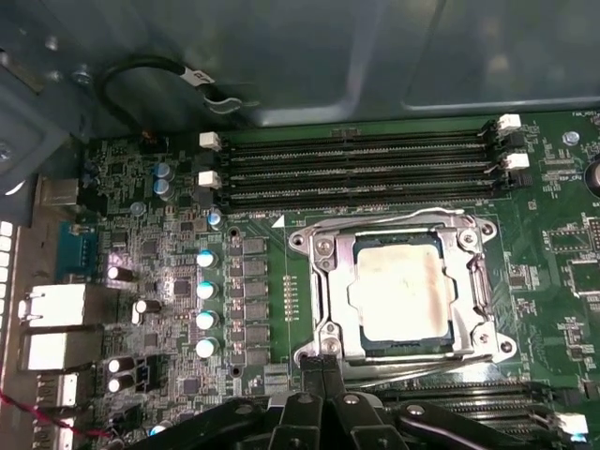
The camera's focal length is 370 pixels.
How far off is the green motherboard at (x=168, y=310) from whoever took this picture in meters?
0.180m
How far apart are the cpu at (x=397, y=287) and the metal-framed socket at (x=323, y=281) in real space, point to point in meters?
0.034m
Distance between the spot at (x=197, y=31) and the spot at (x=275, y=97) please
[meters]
0.052m
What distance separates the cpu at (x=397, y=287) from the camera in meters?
0.172m
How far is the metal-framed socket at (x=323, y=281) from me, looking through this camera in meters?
0.176m
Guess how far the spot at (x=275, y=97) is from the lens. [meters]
0.180m
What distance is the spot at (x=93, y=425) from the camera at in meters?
0.167m
